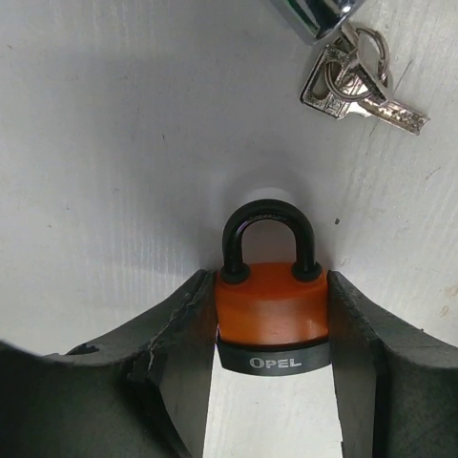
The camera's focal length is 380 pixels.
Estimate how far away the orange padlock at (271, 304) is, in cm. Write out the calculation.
Actual span ≈ 6.3 cm
Edges: (268, 199), (273, 375)
Apparent span = sqrt((273 - 268)^2 + (375 - 199)^2) = 176 px
Depth = focal length * actual span / apparent span = 380 * 6.3 / 176 = 13.6 cm
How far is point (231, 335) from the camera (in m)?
0.133
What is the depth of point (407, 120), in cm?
11.3
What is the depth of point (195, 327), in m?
0.101
